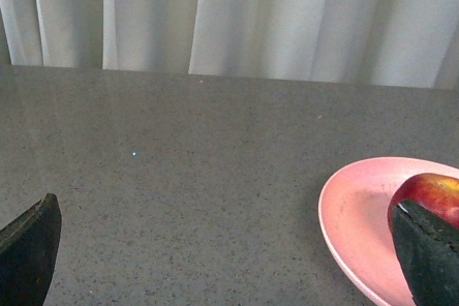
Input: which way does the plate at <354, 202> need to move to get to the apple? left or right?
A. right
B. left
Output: A.
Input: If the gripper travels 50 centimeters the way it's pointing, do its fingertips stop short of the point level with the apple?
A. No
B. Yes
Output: A.
